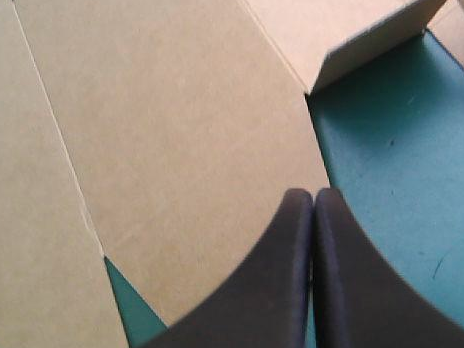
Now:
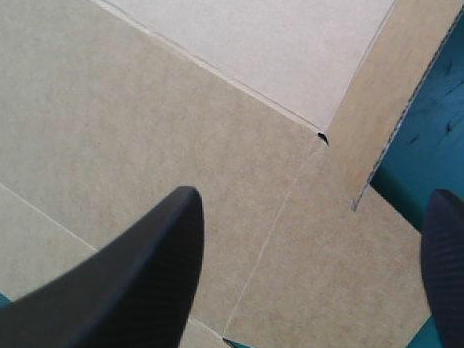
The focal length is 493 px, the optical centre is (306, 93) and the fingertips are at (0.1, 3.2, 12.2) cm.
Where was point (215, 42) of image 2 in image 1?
[272, 11]
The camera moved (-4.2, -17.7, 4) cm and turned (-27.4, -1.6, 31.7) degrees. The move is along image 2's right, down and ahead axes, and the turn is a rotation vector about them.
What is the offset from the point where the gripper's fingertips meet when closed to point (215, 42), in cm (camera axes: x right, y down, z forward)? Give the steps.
In image 1: (272, 11)
Lens distortion: small
With the camera's turn undone = (272, 11) rotated by (27.4, 1.6, -31.7) degrees = (160, -224)
Shift in y = -224 − 42 = -266 px
Pixels from centre = -224 − 93 = -317 px
Depth = (focal length × move down − pixels from centre × move ahead) / shift = (493 × (-17.7) − (-317) × 4) / (-266) = (-8726.1 − (-1268)) / (-266) = -7458.1 / (-266) = 28.0 cm
Right of the camera = (x − centre x) × depth / focal length = (215 − 306) × 28.0 / 493 = -5.2 cm
Down from the camera = (y − centre y) × depth / focal length = (42 − 93) × 28.0 / 493 = -2.9 cm
From the fingertips = (right, down, depth) − fingertips = (-5.2, -2.9, 28.0) − (0.1, 3.2, 12.2) = (-5.3, -6.1, 15.8) cm
If I closed now, would that point be between the fingertips? no
